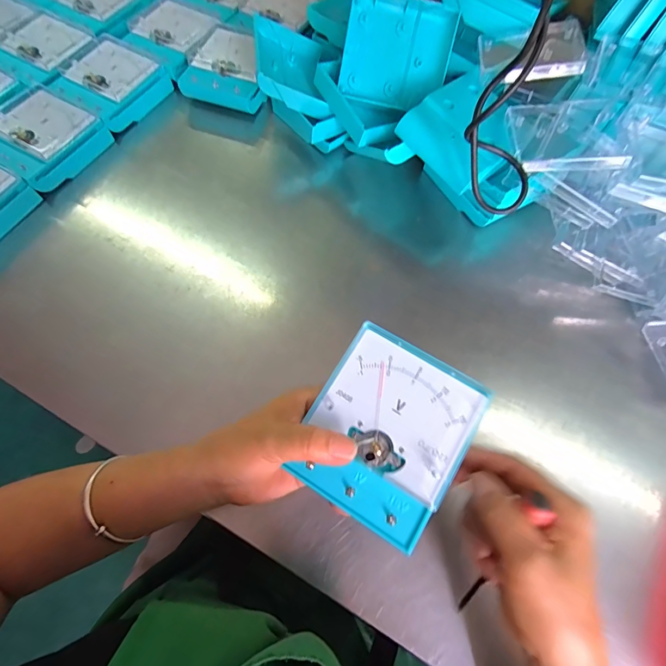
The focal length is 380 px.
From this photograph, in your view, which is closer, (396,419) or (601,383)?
(396,419)

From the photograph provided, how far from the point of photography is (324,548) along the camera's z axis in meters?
0.313

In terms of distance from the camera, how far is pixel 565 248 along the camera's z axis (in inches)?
15.43

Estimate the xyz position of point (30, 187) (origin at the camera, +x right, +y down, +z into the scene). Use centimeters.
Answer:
(-33.4, -16.1, 41.8)

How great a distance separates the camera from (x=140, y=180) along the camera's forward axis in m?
0.464

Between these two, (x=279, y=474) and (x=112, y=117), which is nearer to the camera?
(x=279, y=474)

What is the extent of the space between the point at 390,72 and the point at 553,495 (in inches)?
17.56

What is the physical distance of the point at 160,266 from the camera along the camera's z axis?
40.7cm

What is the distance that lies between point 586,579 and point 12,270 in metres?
0.591

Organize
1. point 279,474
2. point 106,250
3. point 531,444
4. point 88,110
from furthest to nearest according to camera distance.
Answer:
1. point 88,110
2. point 106,250
3. point 531,444
4. point 279,474

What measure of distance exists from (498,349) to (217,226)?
33.0 cm

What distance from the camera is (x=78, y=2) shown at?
0.534 metres

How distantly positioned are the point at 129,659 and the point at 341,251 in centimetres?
36.8

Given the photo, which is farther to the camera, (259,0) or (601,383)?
(259,0)

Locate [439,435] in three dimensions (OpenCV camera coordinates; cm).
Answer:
(6.9, 6.6, 24.6)

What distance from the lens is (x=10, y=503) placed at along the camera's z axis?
0.267 m

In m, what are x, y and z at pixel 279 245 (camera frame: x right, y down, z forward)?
(-0.059, -0.097, 0.420)

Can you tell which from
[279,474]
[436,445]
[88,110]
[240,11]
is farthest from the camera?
[240,11]

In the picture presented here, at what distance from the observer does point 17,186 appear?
0.407 metres

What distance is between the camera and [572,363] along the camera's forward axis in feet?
1.233

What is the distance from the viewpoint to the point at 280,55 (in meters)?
0.449

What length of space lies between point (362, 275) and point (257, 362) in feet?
0.486
